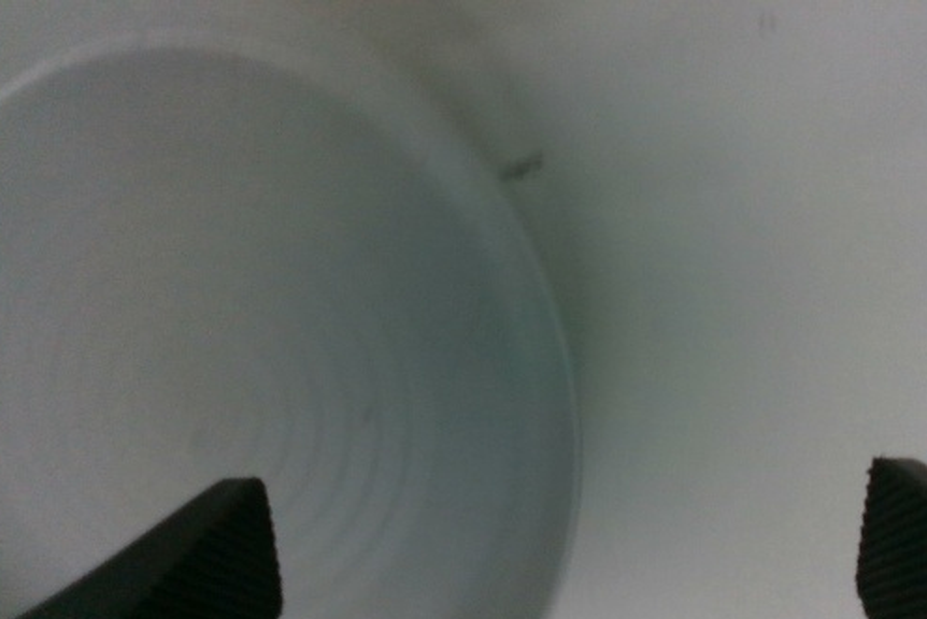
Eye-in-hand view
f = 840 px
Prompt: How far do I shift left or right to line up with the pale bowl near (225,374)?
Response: left 7.9 cm

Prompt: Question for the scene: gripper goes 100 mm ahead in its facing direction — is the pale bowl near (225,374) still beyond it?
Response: no

